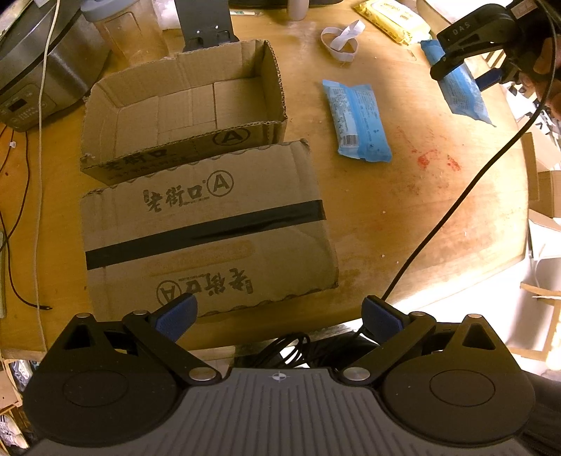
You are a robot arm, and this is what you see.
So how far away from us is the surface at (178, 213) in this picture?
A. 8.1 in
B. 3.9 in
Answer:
A
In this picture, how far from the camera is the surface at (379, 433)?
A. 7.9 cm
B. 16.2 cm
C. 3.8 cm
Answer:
C
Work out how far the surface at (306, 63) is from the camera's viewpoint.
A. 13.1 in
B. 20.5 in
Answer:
A
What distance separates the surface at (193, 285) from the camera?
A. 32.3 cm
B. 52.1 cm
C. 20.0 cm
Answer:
C
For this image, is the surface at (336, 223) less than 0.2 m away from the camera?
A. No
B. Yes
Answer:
A
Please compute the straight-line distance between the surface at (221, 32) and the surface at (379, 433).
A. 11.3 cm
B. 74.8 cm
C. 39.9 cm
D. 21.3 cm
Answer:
C
